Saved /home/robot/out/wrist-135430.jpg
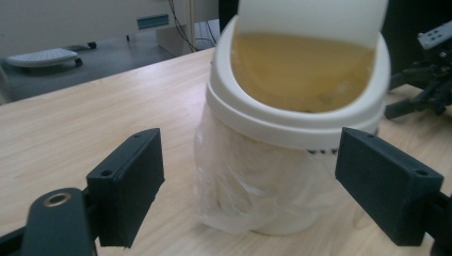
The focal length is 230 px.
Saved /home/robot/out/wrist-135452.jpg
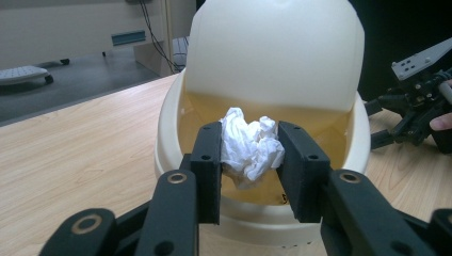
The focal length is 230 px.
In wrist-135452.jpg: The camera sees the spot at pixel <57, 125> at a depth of 36 centimetres.
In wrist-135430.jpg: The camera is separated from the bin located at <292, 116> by 13 centimetres.
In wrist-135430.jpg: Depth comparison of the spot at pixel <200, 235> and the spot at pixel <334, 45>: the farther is the spot at pixel <200, 235>.
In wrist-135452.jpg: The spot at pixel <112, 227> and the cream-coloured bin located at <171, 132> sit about 7 centimetres from each other.
